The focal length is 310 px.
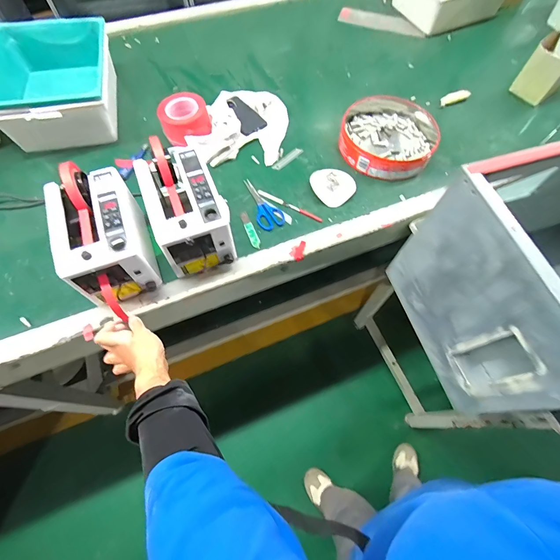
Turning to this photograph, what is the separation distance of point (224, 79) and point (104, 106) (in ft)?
1.220

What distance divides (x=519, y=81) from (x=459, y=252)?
0.789m

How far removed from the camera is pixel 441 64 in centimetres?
100.7

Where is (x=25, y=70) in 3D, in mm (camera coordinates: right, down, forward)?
(-686, -564, 828)

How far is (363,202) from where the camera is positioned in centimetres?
73.5

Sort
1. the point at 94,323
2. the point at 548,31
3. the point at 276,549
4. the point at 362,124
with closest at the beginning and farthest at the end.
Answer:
the point at 276,549 → the point at 94,323 → the point at 362,124 → the point at 548,31

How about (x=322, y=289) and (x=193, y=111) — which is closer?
(x=193, y=111)

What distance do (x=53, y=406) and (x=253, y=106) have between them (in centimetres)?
100.3

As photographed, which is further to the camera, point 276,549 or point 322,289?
point 322,289

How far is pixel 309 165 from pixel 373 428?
1.070 meters

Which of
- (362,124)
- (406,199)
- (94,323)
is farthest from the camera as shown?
(362,124)

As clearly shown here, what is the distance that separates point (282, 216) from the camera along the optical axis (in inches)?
28.36

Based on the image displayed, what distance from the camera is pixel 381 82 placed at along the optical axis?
107.1 centimetres

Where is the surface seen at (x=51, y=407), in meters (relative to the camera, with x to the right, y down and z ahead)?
(-0.642, 0.358, 0.864)

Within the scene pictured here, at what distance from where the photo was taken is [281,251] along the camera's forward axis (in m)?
0.678

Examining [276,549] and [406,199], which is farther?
[406,199]

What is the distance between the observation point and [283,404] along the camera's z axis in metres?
1.307

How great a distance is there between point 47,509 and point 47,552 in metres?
0.141

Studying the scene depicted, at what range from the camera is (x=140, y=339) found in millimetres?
465

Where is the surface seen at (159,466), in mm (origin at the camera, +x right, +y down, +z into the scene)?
(-124, 193, 317)

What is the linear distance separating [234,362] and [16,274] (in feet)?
2.635

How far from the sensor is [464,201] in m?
0.398

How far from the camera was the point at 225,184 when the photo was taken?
2.495ft
